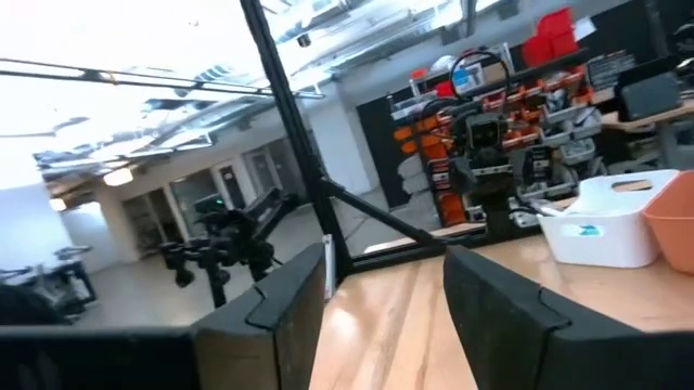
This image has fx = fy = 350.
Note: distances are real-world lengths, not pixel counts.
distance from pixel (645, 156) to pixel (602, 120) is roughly 1.44 meters
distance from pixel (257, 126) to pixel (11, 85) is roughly 2.59 meters
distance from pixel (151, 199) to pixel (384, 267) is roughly 5.15 meters
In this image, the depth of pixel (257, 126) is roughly 5.05 meters.
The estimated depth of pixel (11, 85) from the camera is 3.50 meters.
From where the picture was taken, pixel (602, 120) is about 1.94 meters away.
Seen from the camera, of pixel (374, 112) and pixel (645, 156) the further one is pixel (374, 112).
